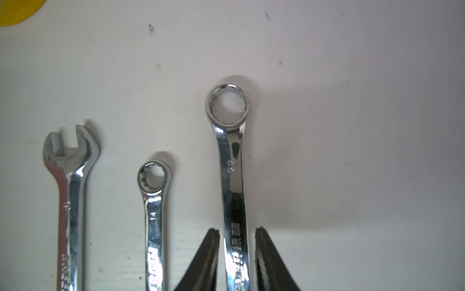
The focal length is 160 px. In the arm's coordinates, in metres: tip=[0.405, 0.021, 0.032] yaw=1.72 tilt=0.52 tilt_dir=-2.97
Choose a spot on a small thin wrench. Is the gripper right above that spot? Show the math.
Small thin wrench: at (152, 194)
Spot straight below the gripper: (233, 224)
Gap right in the image: about -0.059 m
Gap up in the image: about 0.018 m
Image right, in the arm's axes = (cos(yaw), sin(yaw)) = (cos(1.72), sin(1.72)) = (-0.149, 0.989)
Image up, in the arm's axes = (-sin(yaw), cos(yaw)) = (-0.989, -0.149)
Move = gap right * image right + gap up * image up = -0.059 * (-0.149, 0.989) + 0.018 * (-0.989, -0.149) = (-0.009, -0.061) m
Target = tip + move = (0.405, 0.021) + (-0.009, -0.061) = (0.396, -0.040) m
Distance to move = sqrt((-0.009)^2 + (-0.061)^2) = 0.062 m
Lined up (within 0.02 m)? 0.062 >= 0.02, so no
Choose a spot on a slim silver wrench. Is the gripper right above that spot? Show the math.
Slim silver wrench: at (70, 168)
Spot straight below the gripper: (233, 224)
Gap right in the image: about -0.122 m
Gap up in the image: about 0.036 m
Image right, in the arm's axes = (cos(yaw), sin(yaw)) = (cos(1.72), sin(1.72)) = (-0.149, 0.989)
Image up, in the arm's axes = (-sin(yaw), cos(yaw)) = (-0.989, -0.149)
Move = gap right * image right + gap up * image up = -0.122 * (-0.149, 0.989) + 0.036 * (-0.989, -0.149) = (-0.017, -0.126) m
Target = tip + move = (0.405, 0.021) + (-0.017, -0.126) = (0.388, -0.105) m
Distance to move = sqrt((-0.017)^2 + (-0.126)^2) = 0.127 m
Lined up (within 0.02 m)? 0.127 >= 0.02, so no
